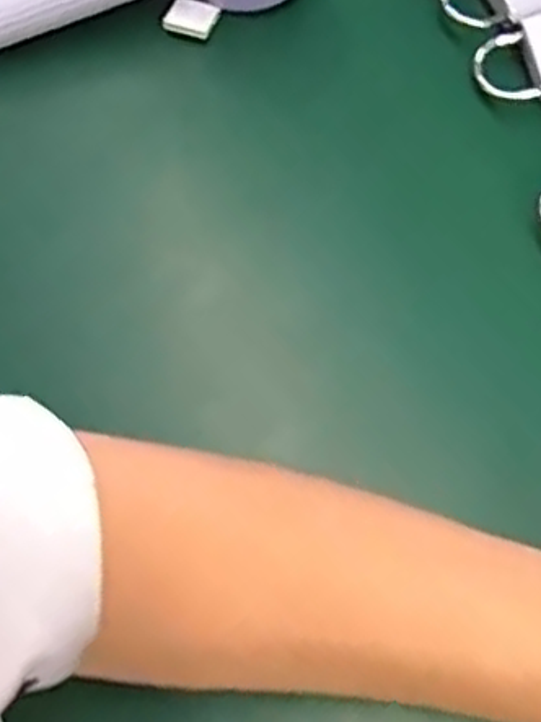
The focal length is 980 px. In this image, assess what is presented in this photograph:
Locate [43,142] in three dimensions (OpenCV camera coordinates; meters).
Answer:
(-0.103, -0.100, 0.442)

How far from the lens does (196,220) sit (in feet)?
1.44

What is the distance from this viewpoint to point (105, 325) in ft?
1.43

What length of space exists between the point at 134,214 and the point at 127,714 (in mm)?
205

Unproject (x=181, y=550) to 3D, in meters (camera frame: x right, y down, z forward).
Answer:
(-0.025, 0.053, 0.290)

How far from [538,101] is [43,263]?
0.23m

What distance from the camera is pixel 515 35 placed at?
420 mm

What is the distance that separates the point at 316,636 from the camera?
282 mm

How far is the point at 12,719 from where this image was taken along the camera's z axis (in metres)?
0.33

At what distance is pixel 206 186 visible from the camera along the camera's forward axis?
437mm

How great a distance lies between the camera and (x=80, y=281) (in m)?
0.44

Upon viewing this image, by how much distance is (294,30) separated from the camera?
1.446 feet

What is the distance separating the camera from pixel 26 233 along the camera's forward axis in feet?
1.43

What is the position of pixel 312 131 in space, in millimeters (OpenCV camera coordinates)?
(19, -104, 434)

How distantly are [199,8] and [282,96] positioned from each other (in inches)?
2.21
